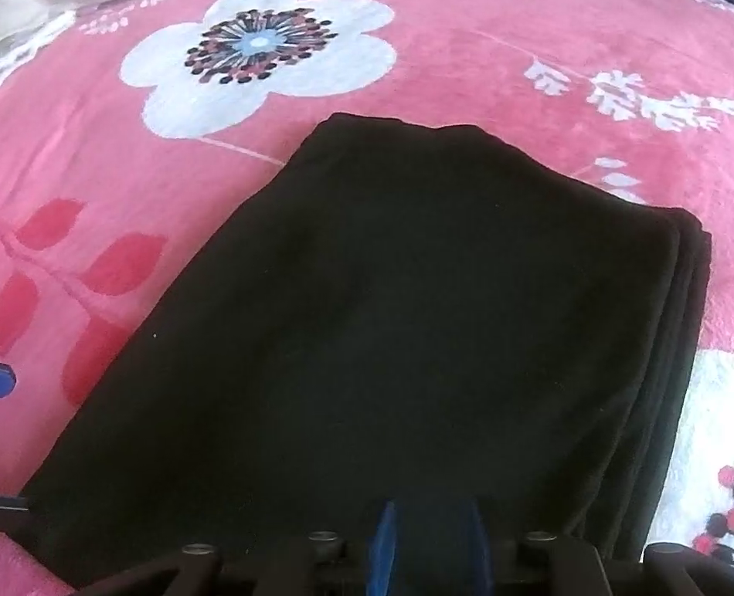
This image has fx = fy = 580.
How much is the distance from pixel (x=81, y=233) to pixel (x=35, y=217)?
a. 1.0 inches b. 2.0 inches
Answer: b
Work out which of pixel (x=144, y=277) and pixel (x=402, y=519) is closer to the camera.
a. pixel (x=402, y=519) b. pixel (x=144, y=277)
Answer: a
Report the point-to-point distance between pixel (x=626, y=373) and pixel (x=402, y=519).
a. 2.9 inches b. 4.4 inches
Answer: b
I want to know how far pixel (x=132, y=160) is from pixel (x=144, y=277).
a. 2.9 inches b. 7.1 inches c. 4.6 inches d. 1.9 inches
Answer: c
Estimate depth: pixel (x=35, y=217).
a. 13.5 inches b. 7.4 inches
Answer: a
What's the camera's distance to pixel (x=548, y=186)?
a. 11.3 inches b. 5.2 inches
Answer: a
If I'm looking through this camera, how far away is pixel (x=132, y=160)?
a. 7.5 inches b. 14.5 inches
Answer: b
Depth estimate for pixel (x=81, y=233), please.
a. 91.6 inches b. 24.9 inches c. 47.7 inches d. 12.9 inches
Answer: d
